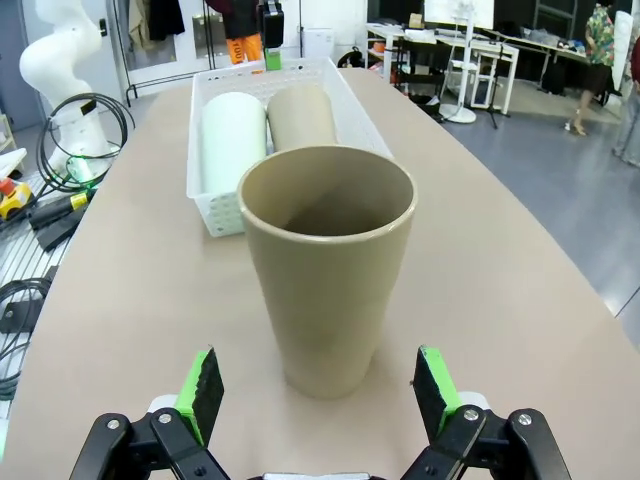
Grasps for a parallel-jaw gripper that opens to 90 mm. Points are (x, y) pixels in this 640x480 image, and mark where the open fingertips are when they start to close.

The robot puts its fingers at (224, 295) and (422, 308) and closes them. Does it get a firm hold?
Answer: No

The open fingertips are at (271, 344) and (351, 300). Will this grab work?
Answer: No

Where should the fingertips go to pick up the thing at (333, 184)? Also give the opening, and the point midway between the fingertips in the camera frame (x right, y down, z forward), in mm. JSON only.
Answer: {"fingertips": [[232, 264], [419, 266]], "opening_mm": 90, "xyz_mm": [3, 6, 171]}

